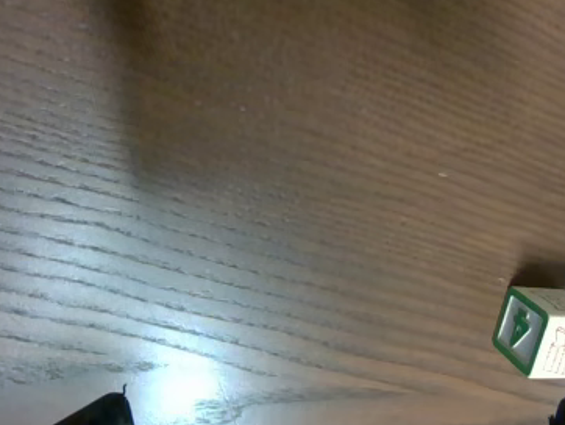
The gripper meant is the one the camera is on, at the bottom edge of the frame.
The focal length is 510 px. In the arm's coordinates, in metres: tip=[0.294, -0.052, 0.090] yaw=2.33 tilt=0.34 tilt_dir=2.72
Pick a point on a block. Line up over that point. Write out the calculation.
Block: pixel (548, 330)
Where the gripper would land: (253, 250)
Gap right in the picture ≈ 0.111 m
Gap up in the picture ≈ -0.035 m
Picture right, in the arm's axes = (cos(yaw), sin(yaw)) = (cos(2.33), sin(2.33)) = (-0.688, 0.725)
Picture up, in the arm's axes = (-sin(yaw), cos(yaw)) = (-0.725, -0.688)
Move = gap right × picture right + gap up × picture up = 0.111 × (-0.688, 0.725) + (-0.035) × (-0.725, -0.688) = (-0.051, 0.105) m
New position = tip + move = (0.294, -0.052) + (-0.051, 0.105) = (0.243, 0.053) m
Distance to move = √((-0.051)² + 0.105²) = 0.117 m
Lined up to begin with (within 0.02 m)? 0.117 ≥ 0.02, so no
